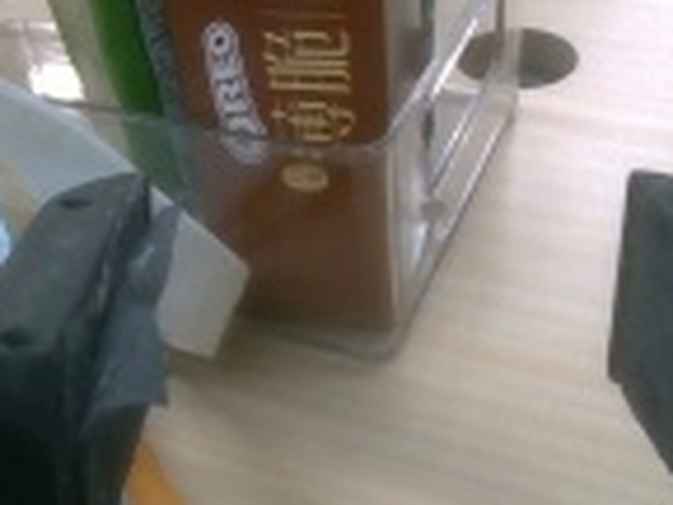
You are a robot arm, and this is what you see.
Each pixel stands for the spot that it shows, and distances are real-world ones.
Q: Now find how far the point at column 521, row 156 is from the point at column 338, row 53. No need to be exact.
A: Estimated: 15 cm.
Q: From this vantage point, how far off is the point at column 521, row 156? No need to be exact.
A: Around 37 cm.
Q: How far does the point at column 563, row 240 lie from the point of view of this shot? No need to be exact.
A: 34 cm.
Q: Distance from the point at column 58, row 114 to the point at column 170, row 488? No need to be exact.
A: Approximately 12 cm.
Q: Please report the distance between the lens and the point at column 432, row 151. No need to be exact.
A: Approximately 30 cm.
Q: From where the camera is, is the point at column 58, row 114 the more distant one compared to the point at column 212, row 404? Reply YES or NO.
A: NO
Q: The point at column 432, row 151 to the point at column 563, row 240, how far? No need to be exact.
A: Roughly 6 cm.
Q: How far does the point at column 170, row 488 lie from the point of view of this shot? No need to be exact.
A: Around 27 cm.
